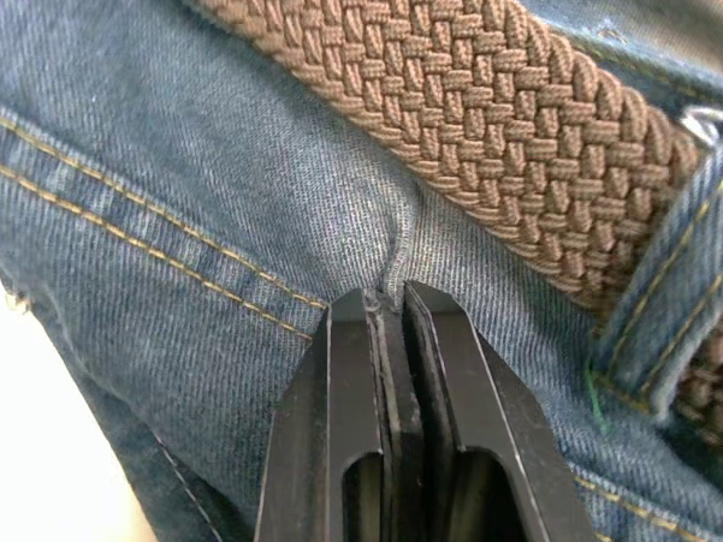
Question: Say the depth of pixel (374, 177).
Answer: Approximately 10.4 cm

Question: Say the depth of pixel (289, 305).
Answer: Approximately 9.9 cm

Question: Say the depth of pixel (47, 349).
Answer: Approximately 9.3 cm

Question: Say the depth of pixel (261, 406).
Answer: Approximately 9.2 cm

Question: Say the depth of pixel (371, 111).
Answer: Approximately 10.1 cm

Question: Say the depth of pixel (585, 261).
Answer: Approximately 8.7 cm

